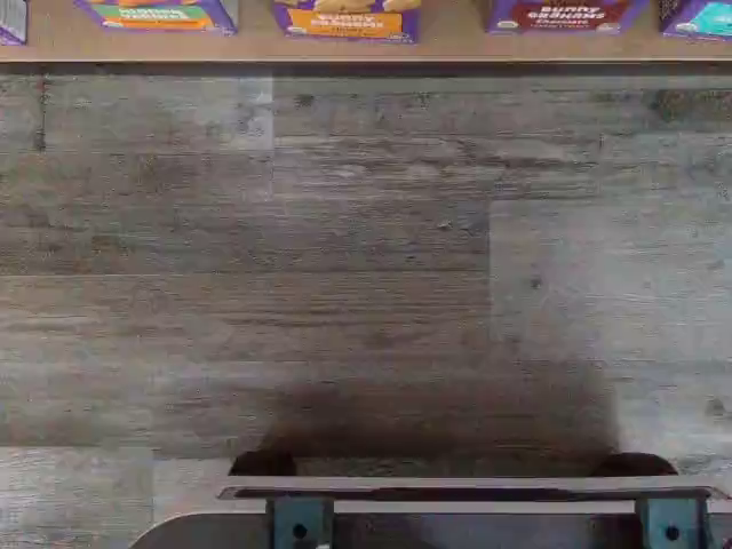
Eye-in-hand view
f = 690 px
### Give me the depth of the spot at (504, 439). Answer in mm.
790

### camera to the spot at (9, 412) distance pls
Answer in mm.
807

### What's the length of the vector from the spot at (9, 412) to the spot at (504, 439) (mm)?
574

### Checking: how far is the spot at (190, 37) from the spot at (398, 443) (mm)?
495

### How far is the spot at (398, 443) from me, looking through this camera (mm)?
793

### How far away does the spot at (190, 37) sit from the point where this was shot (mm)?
719

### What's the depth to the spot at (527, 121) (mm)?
785

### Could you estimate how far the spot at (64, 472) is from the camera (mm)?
806

